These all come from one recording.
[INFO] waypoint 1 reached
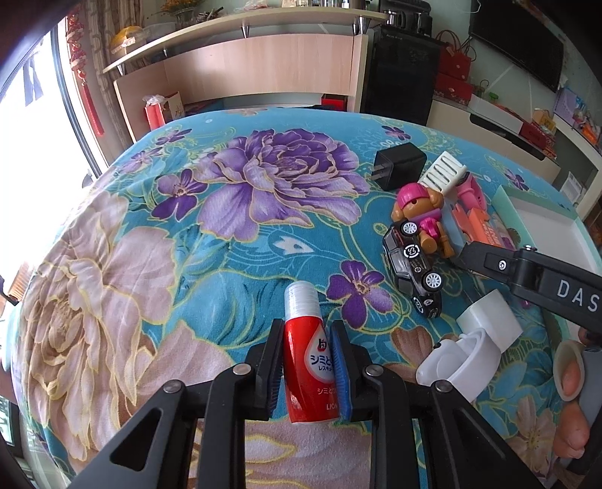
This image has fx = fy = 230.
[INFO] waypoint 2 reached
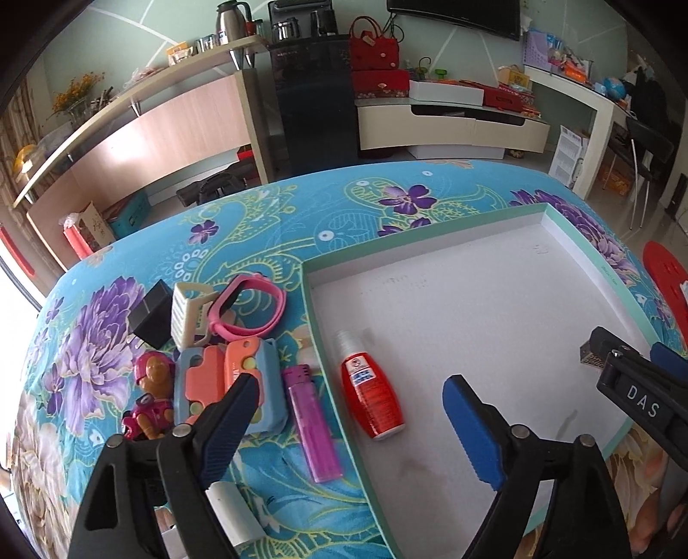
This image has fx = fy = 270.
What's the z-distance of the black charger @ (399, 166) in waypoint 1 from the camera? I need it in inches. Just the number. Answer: 7.6
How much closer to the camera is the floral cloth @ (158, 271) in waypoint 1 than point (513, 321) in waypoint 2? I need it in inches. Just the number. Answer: 1.0
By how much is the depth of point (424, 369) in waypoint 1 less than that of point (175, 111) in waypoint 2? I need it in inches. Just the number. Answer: 26.7
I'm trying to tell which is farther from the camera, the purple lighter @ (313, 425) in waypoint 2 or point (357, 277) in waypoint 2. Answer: point (357, 277) in waypoint 2
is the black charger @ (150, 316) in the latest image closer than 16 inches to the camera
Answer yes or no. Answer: yes
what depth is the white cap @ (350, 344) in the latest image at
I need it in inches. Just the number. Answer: 6.6
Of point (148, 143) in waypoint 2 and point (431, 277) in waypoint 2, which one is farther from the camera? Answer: point (148, 143) in waypoint 2
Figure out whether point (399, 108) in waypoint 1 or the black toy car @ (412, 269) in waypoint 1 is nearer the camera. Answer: black toy car @ (412, 269) in waypoint 1
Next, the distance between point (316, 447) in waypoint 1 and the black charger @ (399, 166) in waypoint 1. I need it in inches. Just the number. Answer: 9.1
